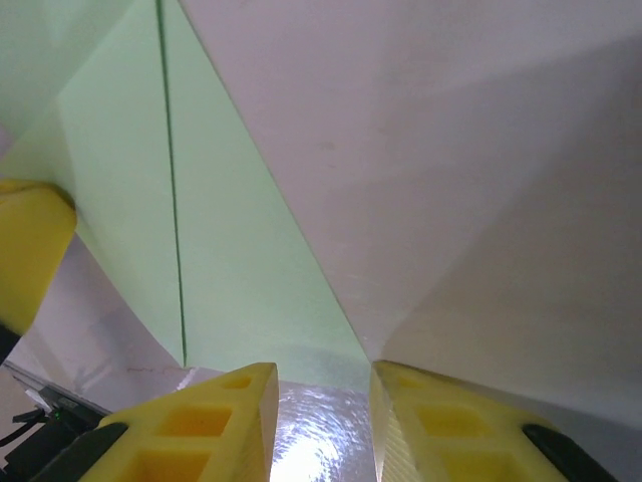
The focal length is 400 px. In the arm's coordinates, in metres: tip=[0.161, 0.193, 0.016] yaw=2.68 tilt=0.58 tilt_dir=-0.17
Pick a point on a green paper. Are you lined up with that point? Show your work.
Green paper: pixel (259, 301)
Spot straight below the gripper: (339, 361)
Gap right in the picture ~ -0.024 m
Gap up in the picture ~ 0.008 m
Picture right, in the arm's axes = (cos(yaw), sin(yaw)) = (cos(2.68), sin(2.68)) = (-0.895, 0.445)
Picture up, in the arm's axes = (-sin(yaw), cos(yaw)) = (-0.445, -0.895)
Move = gap right * picture right + gap up * picture up = -0.024 * (-0.895, 0.445) + 0.008 * (-0.445, -0.895) = (0.018, -0.018) m
Target = tip + move = (0.161, 0.193) + (0.018, -0.018) = (0.179, 0.175) m
Distance to move = sqrt(0.018**2 + (-0.018)**2) = 0.025 m
Lined up (within 0.02 m)? 0.025 >= 0.02, so no
